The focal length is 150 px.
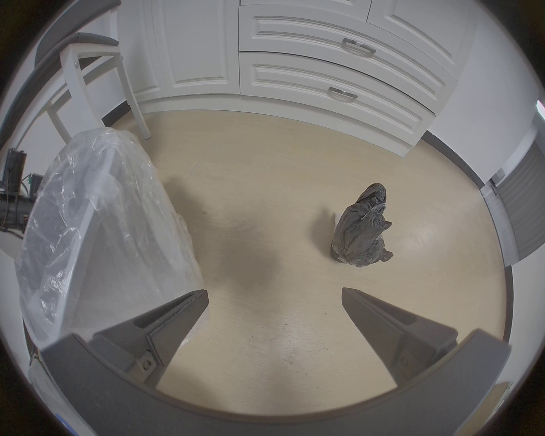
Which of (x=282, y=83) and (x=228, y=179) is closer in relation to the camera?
(x=228, y=179)

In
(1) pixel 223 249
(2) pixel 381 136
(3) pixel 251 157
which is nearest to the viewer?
(1) pixel 223 249

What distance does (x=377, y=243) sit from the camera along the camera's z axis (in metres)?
0.18

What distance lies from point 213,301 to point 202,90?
2.608 ft

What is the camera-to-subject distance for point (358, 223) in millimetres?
179

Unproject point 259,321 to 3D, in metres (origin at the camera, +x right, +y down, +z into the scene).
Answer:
(-0.023, 0.183, 0.229)

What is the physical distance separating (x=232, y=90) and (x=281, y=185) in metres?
0.50

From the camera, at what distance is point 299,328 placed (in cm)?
22.5

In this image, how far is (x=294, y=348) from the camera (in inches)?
8.13

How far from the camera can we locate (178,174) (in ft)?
1.23

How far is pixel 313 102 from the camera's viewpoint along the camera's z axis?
473mm

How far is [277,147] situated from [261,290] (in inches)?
16.53

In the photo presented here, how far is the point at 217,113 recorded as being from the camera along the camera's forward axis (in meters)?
0.57

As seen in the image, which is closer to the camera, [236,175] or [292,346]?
[292,346]

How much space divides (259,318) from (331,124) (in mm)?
709

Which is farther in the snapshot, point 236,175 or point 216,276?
point 236,175

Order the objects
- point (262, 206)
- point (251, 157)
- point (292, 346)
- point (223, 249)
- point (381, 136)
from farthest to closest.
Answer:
point (381, 136), point (251, 157), point (262, 206), point (223, 249), point (292, 346)

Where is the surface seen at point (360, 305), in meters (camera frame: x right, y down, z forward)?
(0.052, 0.052, 0.071)

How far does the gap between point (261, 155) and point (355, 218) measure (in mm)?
344

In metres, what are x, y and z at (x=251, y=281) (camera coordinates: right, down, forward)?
(-0.040, 0.119, 0.262)

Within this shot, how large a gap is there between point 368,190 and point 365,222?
0.168 feet

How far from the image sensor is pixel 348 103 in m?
0.43

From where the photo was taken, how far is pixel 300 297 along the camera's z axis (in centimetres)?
25.3
